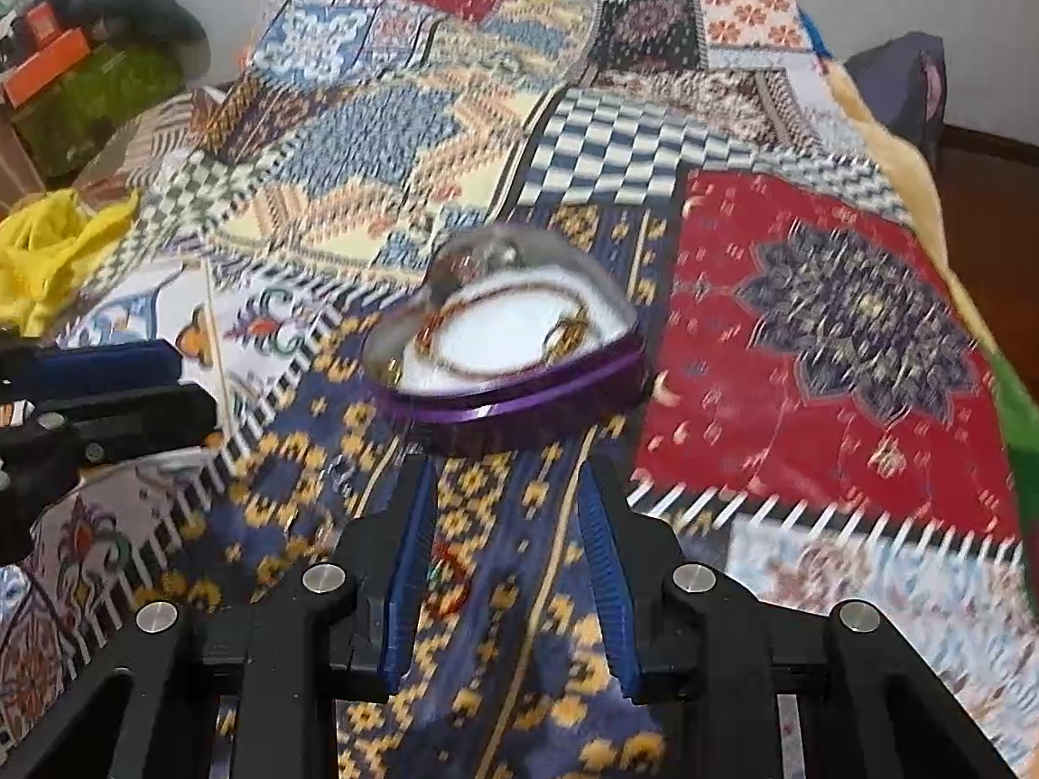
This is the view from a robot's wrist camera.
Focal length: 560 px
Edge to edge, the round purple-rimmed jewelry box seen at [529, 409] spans 9.3 cm.
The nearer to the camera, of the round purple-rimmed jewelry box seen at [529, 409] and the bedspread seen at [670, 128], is the round purple-rimmed jewelry box.
